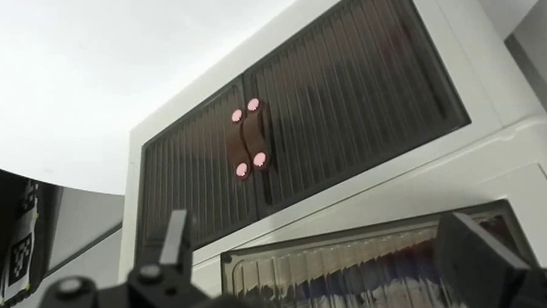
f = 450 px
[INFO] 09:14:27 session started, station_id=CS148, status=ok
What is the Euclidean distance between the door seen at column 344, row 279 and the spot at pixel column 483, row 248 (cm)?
22.1
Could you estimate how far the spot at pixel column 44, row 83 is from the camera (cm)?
57.6
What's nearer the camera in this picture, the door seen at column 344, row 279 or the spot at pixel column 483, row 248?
spot at pixel column 483, row 248
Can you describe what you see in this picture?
I see a white cabinet with dark ribbed, see-through doors and two brown handles with pink ends, with black gripper parts at the bottom of the view.
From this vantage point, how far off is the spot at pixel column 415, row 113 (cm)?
36.4
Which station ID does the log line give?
The station ID in the log is CS148.
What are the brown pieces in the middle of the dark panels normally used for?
Pulling the doors open
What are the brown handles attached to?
The dark ribbed doors
